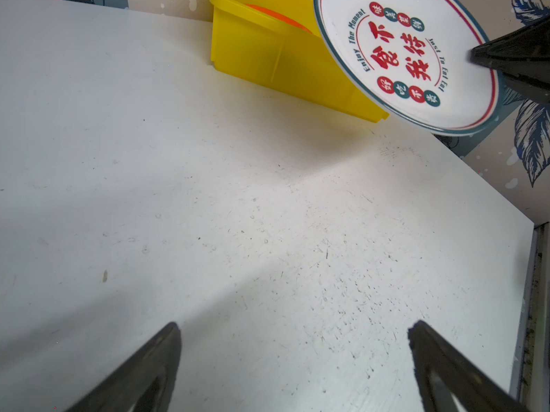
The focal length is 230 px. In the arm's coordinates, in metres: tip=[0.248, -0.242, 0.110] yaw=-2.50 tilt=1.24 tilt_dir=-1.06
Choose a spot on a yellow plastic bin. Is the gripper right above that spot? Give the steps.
Yellow plastic bin: pixel (272, 51)
Going straight down, the gripper lands at: (243, 373)
Gap right in the picture ≈ -0.028 m (as if seen from straight overhead; perspective puts the point's pixel right of the landing spot)
Gap up in the picture ≈ 0.379 m
Picture right, in the arm's axes = (cos(yaw), sin(yaw)) = (cos(-2.50), sin(-2.50)) = (-0.801, -0.598)
Picture up, in the arm's axes = (-sin(yaw), cos(yaw)) = (0.598, -0.801)
Move = gap right × picture right + gap up × picture up = -0.028 × (-0.801, -0.598) + 0.379 × (0.598, -0.801) = (0.249, -0.287) m
New position = tip + move = (0.248, -0.242) + (0.249, -0.287) = (0.497, -0.529) m
Length of the move = √(0.249² + (-0.287)²) = 0.380 m
Lined up (within 0.02 m)? 0.380 ≥ 0.02, so no
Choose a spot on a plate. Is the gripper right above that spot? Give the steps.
Plate: pixel (401, 42)
Going straight down, the gripper lands at: (243, 373)
Gap right in the picture ≈ 0.087 m
Gap up in the picture ≈ 0.237 m
Picture right, in the arm's axes = (cos(yaw), sin(yaw)) = (cos(-2.50), sin(-2.50)) = (-0.801, -0.598)
Picture up, in the arm's axes = (-sin(yaw), cos(yaw)) = (0.598, -0.801)
Move = gap right × picture right + gap up × picture up = 0.087 × (-0.801, -0.598) + 0.237 × (0.598, -0.801) = (0.072, -0.242) m
New position = tip + move = (0.248, -0.242) + (0.072, -0.242) = (0.320, -0.484) m
Length of the move = √(0.072² + (-0.242)²) = 0.252 m
Lined up (within 0.02 m)? 0.252 ≥ 0.02, so no
